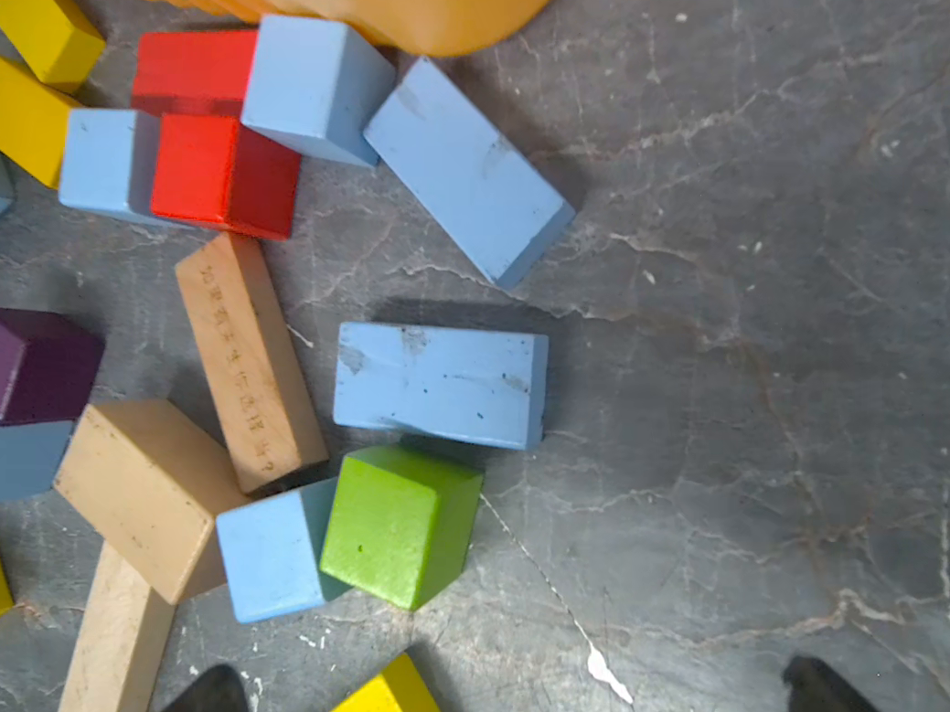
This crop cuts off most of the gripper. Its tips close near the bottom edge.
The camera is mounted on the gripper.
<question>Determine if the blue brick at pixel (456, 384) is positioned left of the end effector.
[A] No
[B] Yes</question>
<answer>[B] Yes</answer>
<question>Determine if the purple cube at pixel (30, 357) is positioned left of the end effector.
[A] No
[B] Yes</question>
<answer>[B] Yes</answer>
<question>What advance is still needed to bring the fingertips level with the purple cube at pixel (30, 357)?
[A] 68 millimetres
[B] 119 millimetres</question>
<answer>[B] 119 millimetres</answer>
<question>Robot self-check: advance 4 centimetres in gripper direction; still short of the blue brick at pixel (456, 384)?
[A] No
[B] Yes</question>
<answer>[B] Yes</answer>
